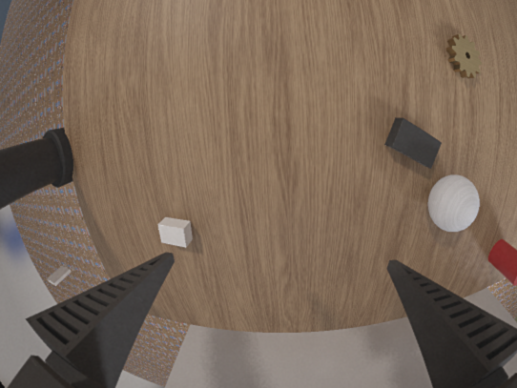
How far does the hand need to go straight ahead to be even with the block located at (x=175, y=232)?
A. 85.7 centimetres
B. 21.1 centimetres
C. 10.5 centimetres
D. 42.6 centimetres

C

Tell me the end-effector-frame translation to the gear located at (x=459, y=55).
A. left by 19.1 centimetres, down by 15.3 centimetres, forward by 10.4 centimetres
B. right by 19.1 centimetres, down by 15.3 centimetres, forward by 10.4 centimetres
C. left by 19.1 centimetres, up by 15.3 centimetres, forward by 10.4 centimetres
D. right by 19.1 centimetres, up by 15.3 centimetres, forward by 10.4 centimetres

D

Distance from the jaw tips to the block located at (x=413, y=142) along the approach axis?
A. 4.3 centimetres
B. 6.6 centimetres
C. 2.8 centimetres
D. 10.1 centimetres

D

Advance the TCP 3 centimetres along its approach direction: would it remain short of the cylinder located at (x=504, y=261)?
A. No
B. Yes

B

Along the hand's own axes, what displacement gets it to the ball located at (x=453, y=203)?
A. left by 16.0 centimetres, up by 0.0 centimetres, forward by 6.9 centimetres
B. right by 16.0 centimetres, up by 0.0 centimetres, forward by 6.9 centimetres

B

